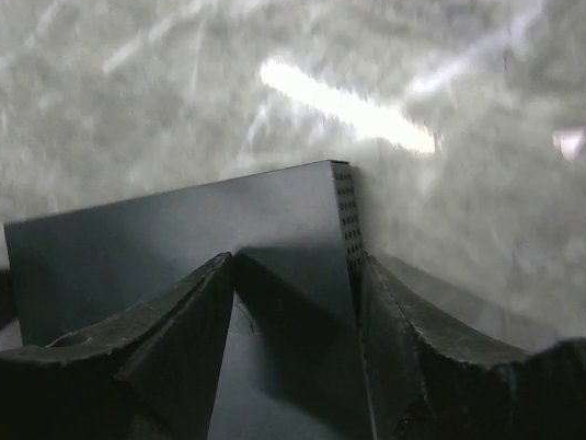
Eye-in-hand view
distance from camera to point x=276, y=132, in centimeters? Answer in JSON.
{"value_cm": 17.5}

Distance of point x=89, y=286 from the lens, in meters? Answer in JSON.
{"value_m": 0.182}

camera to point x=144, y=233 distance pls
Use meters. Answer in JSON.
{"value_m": 0.170}

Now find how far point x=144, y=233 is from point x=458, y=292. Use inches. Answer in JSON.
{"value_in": 4.7}

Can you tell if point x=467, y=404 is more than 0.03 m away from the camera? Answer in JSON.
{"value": true}

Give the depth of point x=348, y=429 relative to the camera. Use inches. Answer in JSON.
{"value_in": 5.6}

